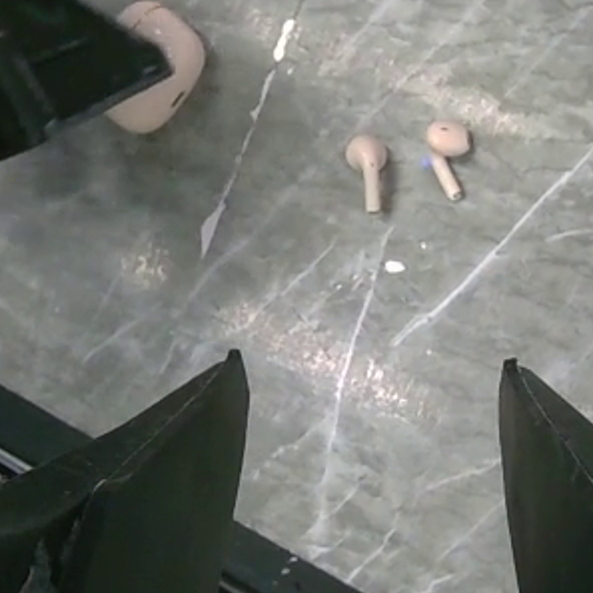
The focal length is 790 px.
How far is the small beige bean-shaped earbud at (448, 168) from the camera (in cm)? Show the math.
Real size ≈ 2.9 cm
Edges: (448, 122), (448, 196)
Apparent size = 196 - 122 = 74 px
Depth = focal length · real size / apparent size = 790 · 2.9 / 74 = 31.0 cm
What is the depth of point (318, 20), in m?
0.336
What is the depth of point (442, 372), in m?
0.323
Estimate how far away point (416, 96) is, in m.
0.325
